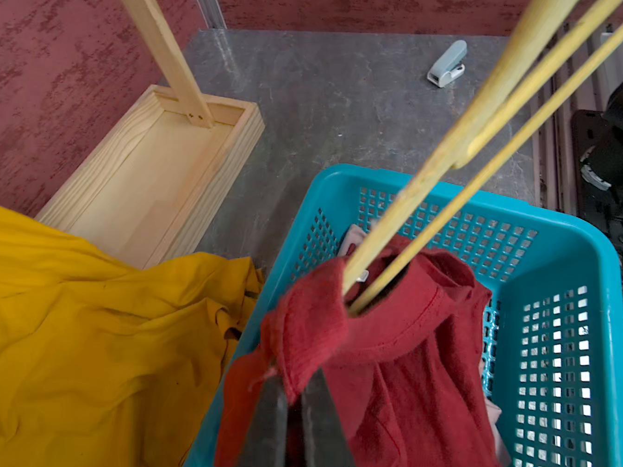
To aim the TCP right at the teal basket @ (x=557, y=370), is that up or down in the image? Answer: down
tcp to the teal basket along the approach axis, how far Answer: 10.1cm
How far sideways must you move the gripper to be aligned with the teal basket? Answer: right by 21.3cm
